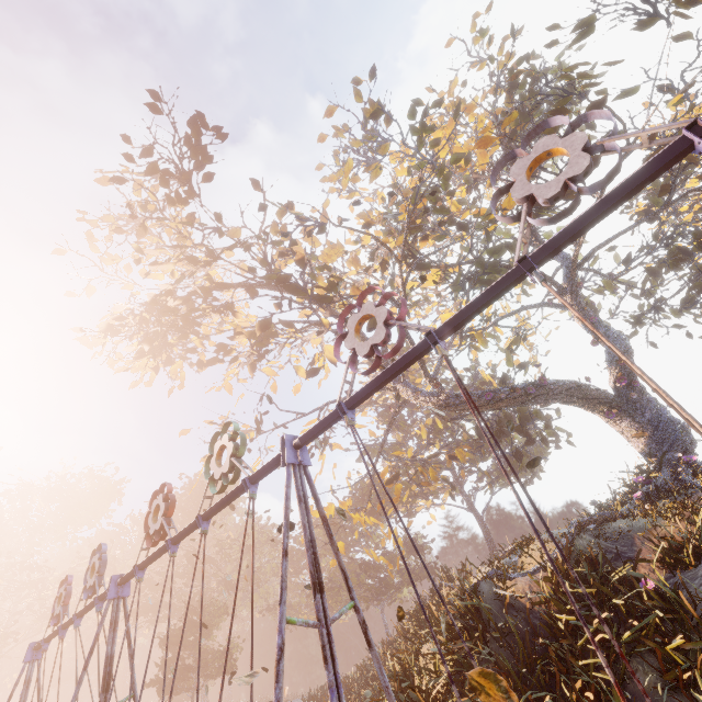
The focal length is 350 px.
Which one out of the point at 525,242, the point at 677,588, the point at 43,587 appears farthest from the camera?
the point at 43,587

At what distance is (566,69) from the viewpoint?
10523 mm

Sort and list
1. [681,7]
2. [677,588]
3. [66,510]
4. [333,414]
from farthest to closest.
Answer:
[66,510] → [681,7] → [677,588] → [333,414]

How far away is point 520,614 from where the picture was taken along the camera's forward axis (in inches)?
325

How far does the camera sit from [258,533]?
48.7 meters

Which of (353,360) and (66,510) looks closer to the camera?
(353,360)

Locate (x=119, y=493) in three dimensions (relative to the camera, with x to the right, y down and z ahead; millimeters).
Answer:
(-39078, 23927, 59125)

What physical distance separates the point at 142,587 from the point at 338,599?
22405 mm

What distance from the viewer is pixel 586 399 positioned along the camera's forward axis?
15055 mm

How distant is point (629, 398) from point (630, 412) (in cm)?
68

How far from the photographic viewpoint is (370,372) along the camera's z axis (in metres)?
4.26

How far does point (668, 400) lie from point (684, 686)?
7.59m

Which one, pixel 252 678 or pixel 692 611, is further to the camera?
pixel 692 611

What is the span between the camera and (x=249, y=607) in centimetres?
4616

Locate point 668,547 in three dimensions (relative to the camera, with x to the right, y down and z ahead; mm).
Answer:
(8050, 4991, 8898)

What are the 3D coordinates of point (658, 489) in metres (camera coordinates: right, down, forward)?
(10.39, 4.69, 11.85)

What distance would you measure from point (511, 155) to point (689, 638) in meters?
9.02

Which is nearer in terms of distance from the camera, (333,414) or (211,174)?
(333,414)

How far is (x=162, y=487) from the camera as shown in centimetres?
738

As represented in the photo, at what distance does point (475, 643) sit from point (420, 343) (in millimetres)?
8522

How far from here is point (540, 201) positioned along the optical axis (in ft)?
11.0

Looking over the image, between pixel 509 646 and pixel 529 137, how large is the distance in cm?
978

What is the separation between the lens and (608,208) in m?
2.89
